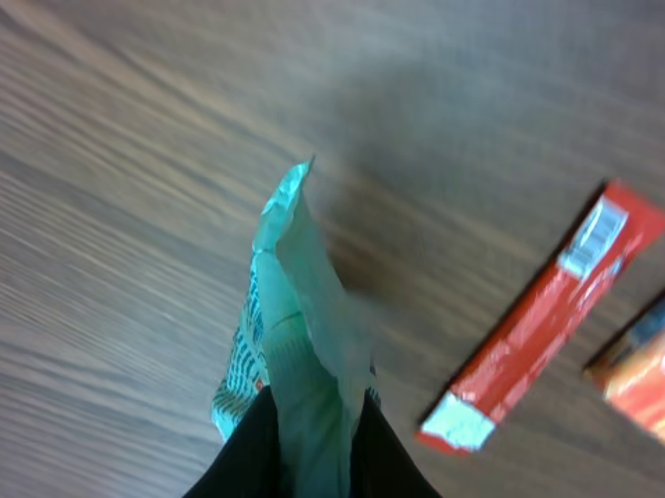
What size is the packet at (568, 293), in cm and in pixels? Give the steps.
Real span: about 15.7 cm
Edges: (444, 450), (642, 201)
Span in the image = sqrt((642 - 444)^2 + (450 - 201)^2) = 318 px
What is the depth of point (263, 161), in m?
0.212
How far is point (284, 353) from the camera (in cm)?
7.7
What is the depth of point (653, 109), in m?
0.189
